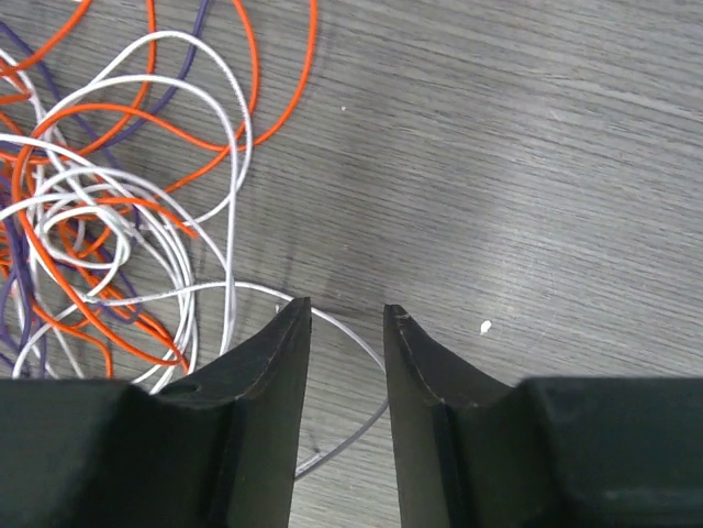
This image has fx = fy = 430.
Relative to the camera, point (529, 341) sits at a depth of 16.4 centimetres.
The depth of point (363, 127) is 15.1 centimetres.
Of point (597, 474) and point (534, 53), nearest the camera position is point (597, 474).
The distance between the lens and point (316, 417) is 17.7 centimetres.
From where the picture was taken, point (441, 391) is about 7.3 centimetres away.
Point (376, 377) lies at roughly 17.1 centimetres from the camera.
